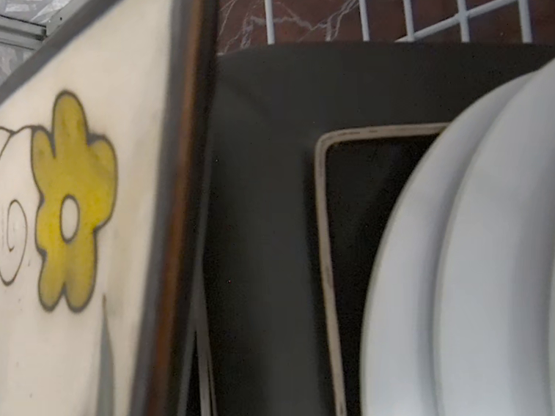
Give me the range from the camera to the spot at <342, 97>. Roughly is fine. 0.18 m
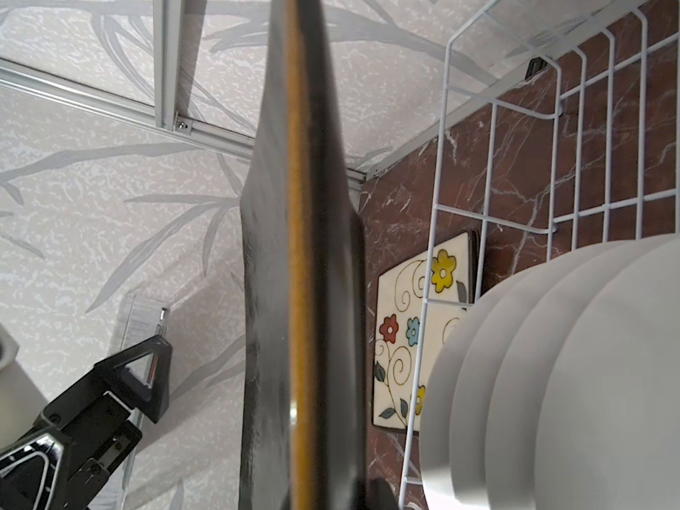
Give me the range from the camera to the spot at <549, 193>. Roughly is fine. 0.38 m
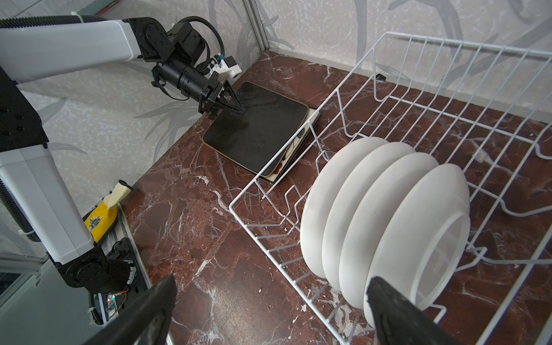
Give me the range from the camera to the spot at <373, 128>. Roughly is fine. 0.43 m
